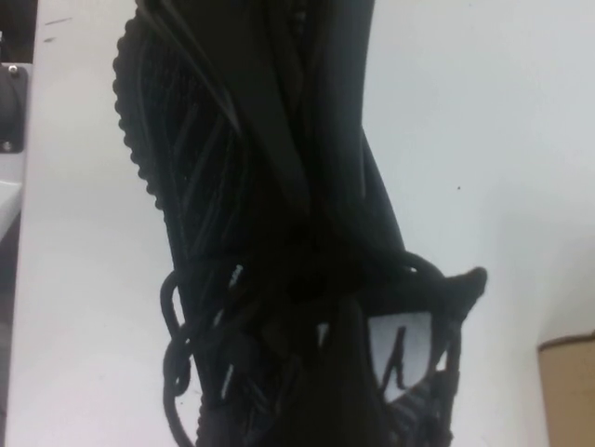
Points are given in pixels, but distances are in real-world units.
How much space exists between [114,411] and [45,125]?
0.237m

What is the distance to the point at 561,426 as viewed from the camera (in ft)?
1.401

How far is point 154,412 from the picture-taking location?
0.409 meters

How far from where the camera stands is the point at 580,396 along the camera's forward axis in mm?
405

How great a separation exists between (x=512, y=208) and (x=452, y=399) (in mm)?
184

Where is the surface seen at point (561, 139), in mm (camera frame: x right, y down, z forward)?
(262, -87, 545)

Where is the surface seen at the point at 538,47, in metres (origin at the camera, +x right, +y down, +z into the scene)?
(0.256, -0.188, 0.581)

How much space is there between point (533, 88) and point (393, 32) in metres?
0.149

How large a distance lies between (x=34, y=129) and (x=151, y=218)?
4.70 inches

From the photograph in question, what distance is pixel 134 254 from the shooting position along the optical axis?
444 millimetres

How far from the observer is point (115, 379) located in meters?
0.413

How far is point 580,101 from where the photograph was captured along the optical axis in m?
0.564

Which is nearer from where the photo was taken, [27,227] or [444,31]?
[27,227]

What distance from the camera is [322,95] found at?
5.38 inches

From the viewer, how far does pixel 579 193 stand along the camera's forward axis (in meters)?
0.526

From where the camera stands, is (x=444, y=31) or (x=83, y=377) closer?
(x=83, y=377)

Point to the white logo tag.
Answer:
[402, 346]
